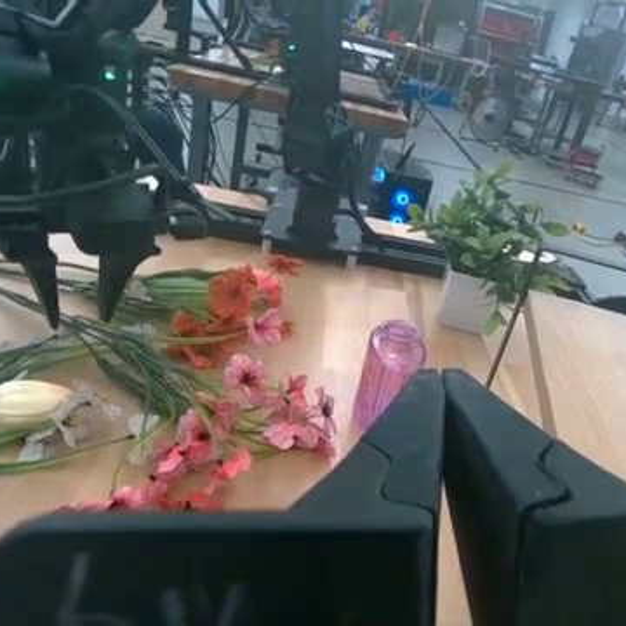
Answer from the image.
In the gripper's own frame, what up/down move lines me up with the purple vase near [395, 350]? 5 in down.
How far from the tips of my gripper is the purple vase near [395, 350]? Approximately 13 in.
